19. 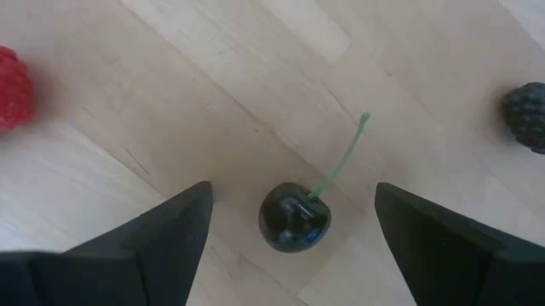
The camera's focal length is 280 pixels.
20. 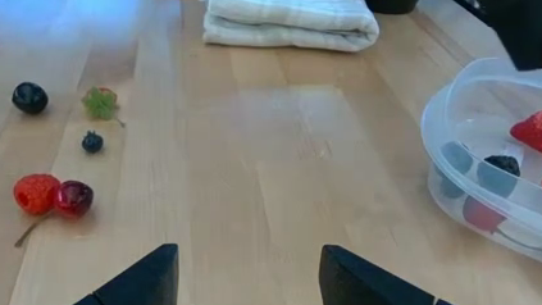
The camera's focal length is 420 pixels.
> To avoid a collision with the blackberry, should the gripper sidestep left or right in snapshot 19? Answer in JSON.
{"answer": "left"}
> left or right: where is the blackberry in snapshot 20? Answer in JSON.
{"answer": "left"}
